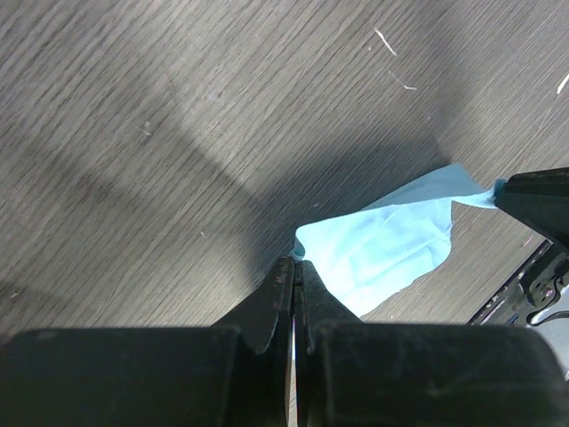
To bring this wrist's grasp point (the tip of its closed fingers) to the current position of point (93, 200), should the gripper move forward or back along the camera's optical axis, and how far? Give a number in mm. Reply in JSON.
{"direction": "back", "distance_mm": 20}

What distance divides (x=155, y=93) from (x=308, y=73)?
56 mm

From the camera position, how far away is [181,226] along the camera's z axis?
150mm

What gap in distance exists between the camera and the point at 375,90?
0.527ft

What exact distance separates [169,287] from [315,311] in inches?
3.59

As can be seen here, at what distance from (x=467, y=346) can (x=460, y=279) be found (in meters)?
0.28

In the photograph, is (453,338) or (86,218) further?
(86,218)

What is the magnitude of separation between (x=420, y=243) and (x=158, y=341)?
215 millimetres

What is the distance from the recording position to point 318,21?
0.13m

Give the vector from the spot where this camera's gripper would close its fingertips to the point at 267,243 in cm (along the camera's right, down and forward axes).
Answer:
(-1.1, -0.5, 2.5)

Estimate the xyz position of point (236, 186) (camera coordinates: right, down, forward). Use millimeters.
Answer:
(-19, -11, 152)

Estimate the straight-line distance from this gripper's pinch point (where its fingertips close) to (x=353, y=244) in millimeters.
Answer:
61

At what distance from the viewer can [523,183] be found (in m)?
0.15

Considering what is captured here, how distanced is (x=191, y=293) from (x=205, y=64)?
0.09m

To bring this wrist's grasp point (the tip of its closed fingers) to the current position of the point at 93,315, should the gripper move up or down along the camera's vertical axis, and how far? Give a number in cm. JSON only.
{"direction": "down", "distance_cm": 2.1}

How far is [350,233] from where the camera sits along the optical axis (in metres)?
0.19

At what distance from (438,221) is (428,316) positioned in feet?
0.32

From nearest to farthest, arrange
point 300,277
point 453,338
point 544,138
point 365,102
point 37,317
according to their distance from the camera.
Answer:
point 453,338, point 300,277, point 37,317, point 365,102, point 544,138

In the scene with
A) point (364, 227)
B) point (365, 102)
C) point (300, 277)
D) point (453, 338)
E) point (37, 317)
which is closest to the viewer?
point (453, 338)

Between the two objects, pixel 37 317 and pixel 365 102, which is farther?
pixel 365 102

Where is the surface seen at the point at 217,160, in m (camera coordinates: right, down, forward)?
(-0.025, -0.019, 0.143)

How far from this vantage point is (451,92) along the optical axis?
182 millimetres

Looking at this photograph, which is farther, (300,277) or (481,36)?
(481,36)

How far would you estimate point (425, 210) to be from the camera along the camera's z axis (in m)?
0.21

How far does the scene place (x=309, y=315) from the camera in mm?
86

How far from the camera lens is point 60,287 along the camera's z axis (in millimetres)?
139

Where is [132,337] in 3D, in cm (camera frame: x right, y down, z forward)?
(-1.3, 1.1, 3.4)
